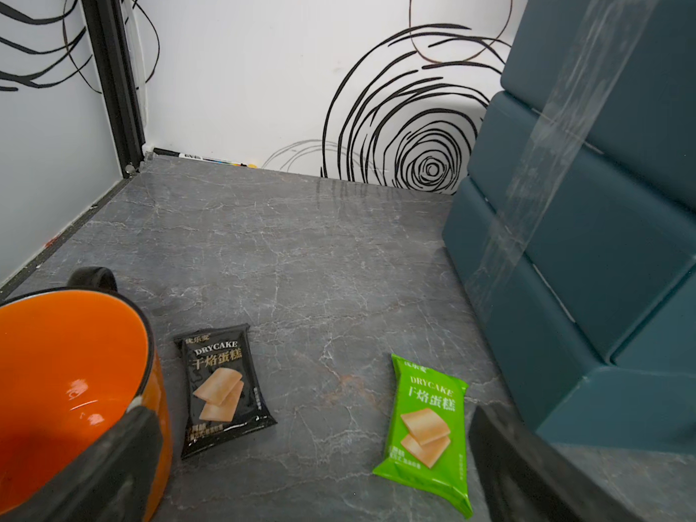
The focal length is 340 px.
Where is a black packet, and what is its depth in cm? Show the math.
Pixel: (212, 349)
Endpoints: (198, 330), (229, 440)
Span in pixels = sqrt((229 - 198)^2 + (440 - 330)^2) = 114 px
Physical span: about 6.9 cm
Distance from the camera = focal length * physical span / span in pixels = 340 * 6.9 / 114 = 20.6 cm
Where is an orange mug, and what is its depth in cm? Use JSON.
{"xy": [18, 424], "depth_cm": 16.2}
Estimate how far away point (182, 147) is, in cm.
50.0
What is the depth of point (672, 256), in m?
0.14
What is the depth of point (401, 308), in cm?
28.8
